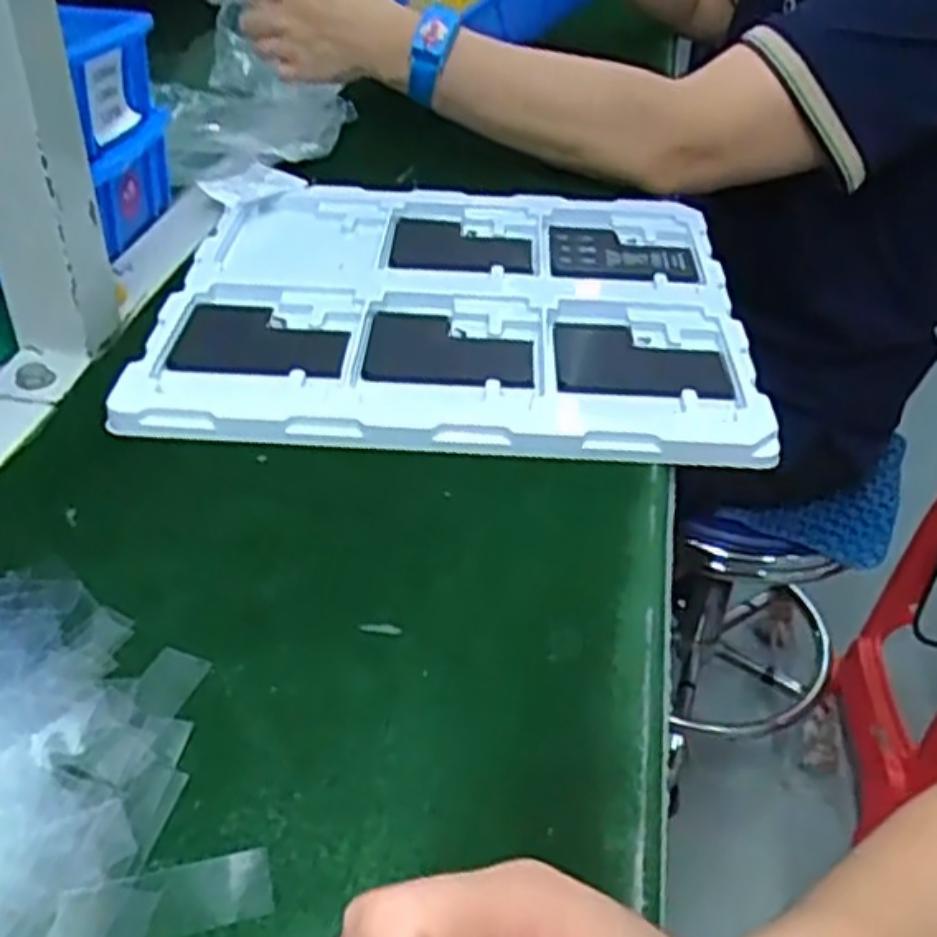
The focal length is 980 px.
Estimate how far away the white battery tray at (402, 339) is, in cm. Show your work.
Endpoints: (113, 385), (776, 419)
Physical span ≈ 38.3 cm
Apparent span = √((776 - 113)² + (419 - 385)²) = 664 px
Distance from the camera = focal length · physical span / apparent span = 980 · 38.3 / 664 = 56.5 cm
